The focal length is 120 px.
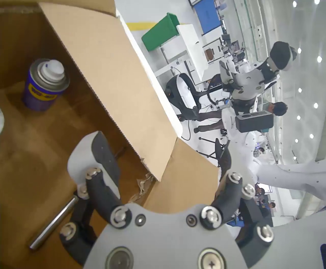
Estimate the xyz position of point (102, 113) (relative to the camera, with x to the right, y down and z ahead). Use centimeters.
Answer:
(-15.4, -5.1, 29.0)

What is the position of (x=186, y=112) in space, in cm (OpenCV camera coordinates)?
(29.8, -33.4, 185.2)

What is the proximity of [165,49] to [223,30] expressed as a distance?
6.225m

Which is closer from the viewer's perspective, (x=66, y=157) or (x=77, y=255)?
(x=77, y=255)

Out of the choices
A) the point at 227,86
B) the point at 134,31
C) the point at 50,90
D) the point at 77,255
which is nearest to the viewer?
the point at 77,255

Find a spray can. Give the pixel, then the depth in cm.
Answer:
[44,85], 14.3 cm

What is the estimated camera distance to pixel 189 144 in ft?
7.436

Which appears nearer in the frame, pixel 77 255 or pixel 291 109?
pixel 77 255

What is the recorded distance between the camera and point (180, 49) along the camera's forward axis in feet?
9.065

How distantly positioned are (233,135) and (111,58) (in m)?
0.403

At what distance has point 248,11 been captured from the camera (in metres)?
5.421

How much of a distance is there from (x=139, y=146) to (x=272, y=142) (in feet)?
28.768

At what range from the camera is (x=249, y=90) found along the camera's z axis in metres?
0.280

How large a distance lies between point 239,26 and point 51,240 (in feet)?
29.641

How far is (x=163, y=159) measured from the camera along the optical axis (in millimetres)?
197

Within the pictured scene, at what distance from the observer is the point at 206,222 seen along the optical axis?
0.061 meters

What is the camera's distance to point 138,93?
0.177 metres

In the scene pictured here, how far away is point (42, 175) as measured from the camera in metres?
0.181
